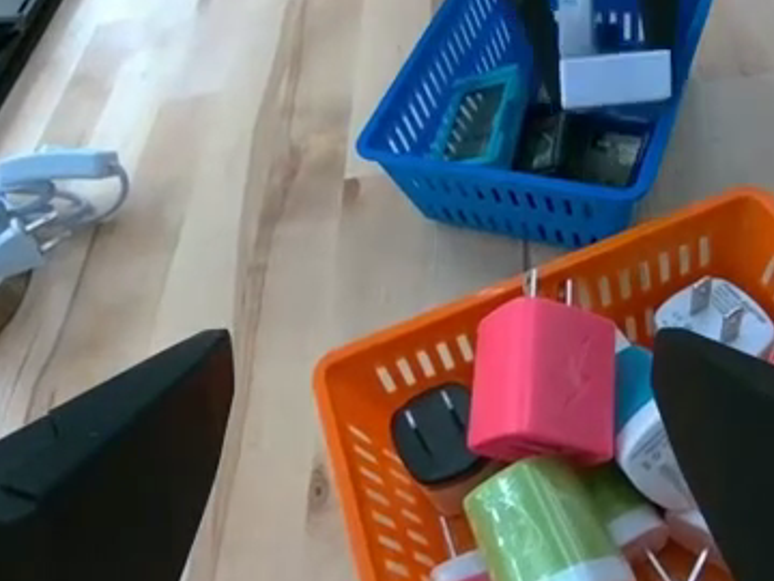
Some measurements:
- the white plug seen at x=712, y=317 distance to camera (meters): 0.209
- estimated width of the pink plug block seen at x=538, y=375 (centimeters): 3.8
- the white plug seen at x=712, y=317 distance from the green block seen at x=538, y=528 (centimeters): 8.8
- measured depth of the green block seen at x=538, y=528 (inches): 6.5
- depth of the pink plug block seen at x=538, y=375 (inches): 7.1
